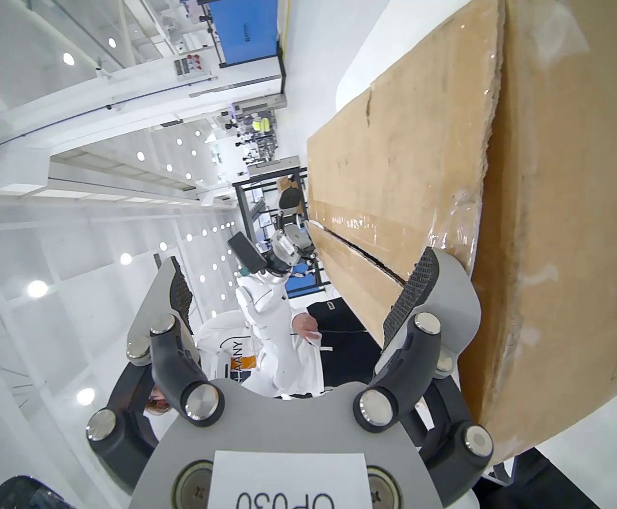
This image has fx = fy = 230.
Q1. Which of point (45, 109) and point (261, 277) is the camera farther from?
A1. point (45, 109)

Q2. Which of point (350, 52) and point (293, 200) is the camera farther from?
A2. point (350, 52)

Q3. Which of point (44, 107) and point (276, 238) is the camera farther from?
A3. point (44, 107)

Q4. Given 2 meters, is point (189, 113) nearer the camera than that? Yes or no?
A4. No

